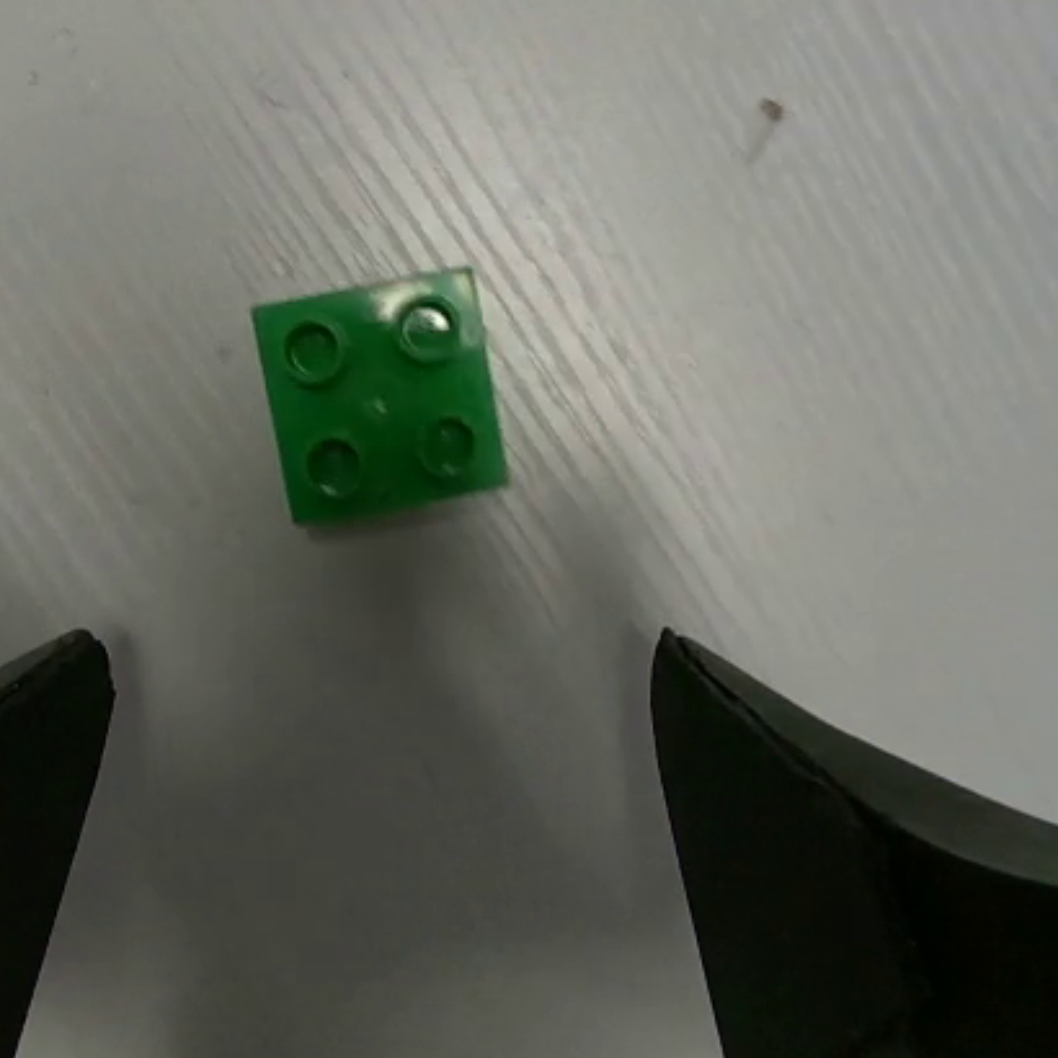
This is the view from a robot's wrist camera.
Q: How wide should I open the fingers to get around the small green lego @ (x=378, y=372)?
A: 3.1 centimetres.
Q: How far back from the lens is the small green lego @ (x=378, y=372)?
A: 14.1 centimetres.
